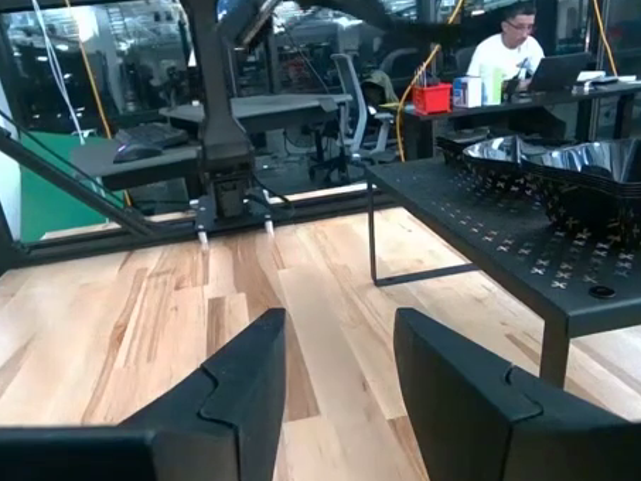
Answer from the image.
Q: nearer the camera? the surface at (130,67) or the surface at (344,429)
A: the surface at (344,429)
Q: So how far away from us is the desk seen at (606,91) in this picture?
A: around 2.74 m
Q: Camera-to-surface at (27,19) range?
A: around 2.72 m
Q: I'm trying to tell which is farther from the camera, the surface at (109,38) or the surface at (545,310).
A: the surface at (109,38)
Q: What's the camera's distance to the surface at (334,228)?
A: around 0.73 m
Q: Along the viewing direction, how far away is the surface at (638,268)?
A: around 0.22 m
